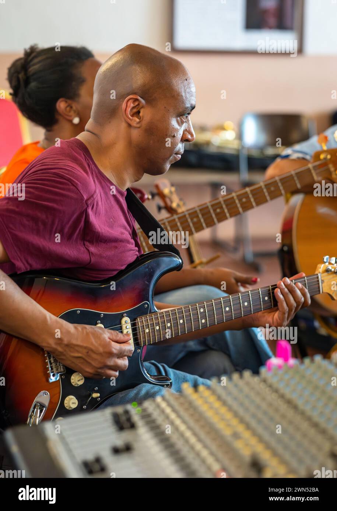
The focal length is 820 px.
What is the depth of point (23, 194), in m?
1.660
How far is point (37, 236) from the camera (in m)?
1.670
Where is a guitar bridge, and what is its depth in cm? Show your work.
Pixel: (53, 367)
Edges: (44, 349), (56, 381)
Apparent size = √((56 - 44)² + (381 - 349)²) = 34 px
Physical size ≈ 7.0 cm
Depth = focal length × physical size / apparent size = 820 × 7.0 / 34 = 168.8 cm
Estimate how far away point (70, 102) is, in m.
2.233
